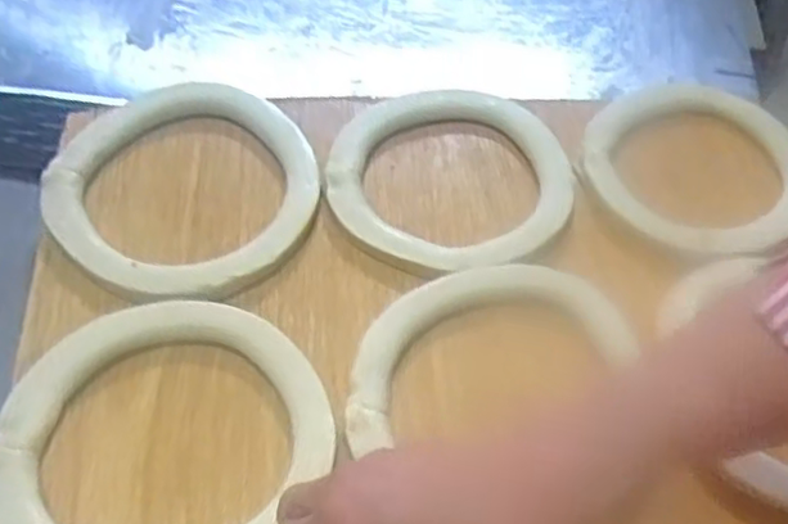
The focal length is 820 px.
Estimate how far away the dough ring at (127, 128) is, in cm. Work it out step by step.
Endpoints: (39, 196), (321, 196)
True size: about 18.3 cm
Size in the image = 321 - 39 = 282 px
Depth = focal length * true size / size in the image = 820 * 18.3 / 282 = 53.2 cm
